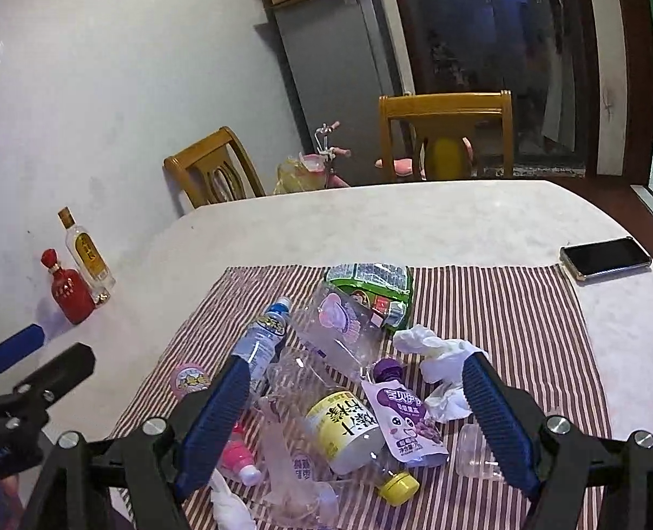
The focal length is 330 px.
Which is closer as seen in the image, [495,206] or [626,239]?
[626,239]

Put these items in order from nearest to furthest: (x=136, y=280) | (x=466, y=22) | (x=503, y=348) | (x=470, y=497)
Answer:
(x=470, y=497) → (x=503, y=348) → (x=136, y=280) → (x=466, y=22)

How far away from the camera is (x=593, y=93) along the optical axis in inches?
64.61

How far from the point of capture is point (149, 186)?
1.014 metres

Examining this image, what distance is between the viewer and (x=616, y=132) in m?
1.703

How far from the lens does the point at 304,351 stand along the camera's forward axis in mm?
351

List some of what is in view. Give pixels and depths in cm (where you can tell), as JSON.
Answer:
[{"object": "yellow-labelled clear bottle", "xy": [348, 431]}, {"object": "purple spouted pouch", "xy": [402, 415], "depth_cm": 26.2}]

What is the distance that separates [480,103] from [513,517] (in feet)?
3.019

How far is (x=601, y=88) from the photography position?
1573 mm

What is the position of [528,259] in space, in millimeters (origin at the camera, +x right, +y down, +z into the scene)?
(311, -9, 444)

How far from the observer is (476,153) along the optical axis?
2.773 ft

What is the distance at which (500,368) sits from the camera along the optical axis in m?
0.318

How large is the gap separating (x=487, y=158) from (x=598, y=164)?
2.111 metres

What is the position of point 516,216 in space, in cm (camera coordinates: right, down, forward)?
(35.6, -9.5, 54.8)

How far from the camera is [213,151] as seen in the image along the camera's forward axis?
124.3cm

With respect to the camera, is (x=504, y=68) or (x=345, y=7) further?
(x=504, y=68)

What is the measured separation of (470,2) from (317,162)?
5.968ft

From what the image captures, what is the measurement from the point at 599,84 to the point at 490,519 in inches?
111.11
